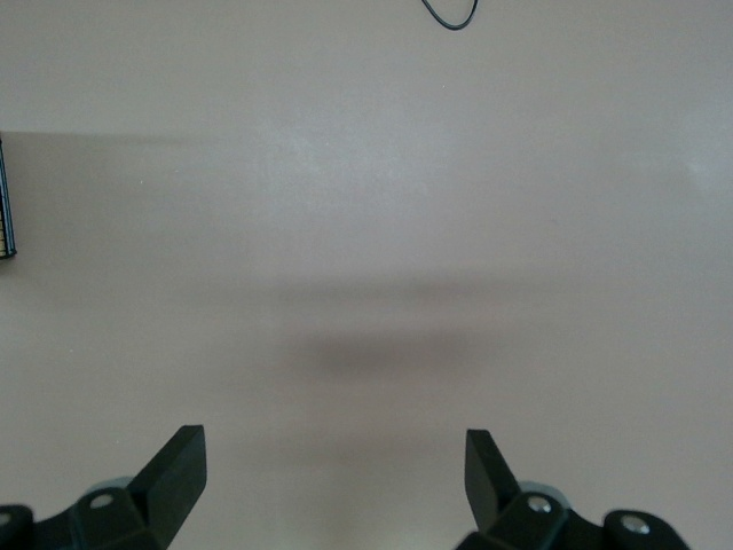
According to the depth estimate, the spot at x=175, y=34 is 53.7 centimetres from the camera.
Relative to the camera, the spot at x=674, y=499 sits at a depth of 62.4 centimetres.
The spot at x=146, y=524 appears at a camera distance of 11.3 centimetres.
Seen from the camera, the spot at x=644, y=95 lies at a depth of 55.3 centimetres.
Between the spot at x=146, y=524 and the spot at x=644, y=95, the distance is 66.4 centimetres.
